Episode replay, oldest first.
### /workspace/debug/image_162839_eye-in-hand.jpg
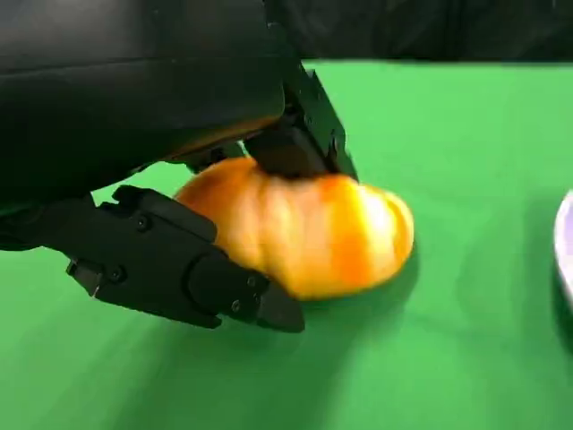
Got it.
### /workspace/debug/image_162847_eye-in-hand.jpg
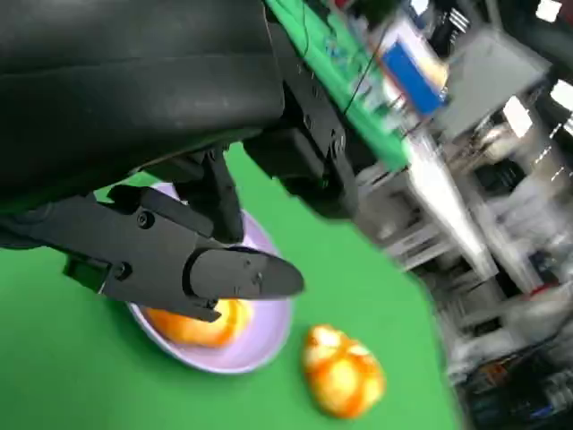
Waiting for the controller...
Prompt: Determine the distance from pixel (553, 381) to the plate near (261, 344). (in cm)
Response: Approximately 268.1cm.

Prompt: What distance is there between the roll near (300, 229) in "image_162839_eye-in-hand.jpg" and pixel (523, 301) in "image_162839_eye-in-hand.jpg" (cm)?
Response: Approximately 9.0cm.

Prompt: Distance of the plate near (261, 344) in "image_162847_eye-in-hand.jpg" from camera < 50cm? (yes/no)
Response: Yes.

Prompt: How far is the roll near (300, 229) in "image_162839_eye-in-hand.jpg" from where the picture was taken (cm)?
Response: Approximately 12.1cm.

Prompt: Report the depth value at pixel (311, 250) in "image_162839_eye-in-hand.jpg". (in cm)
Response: Approximately 12.0cm.

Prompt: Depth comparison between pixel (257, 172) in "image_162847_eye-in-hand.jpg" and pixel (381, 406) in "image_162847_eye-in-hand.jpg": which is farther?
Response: Pixel (257, 172) in "image_162847_eye-in-hand.jpg".

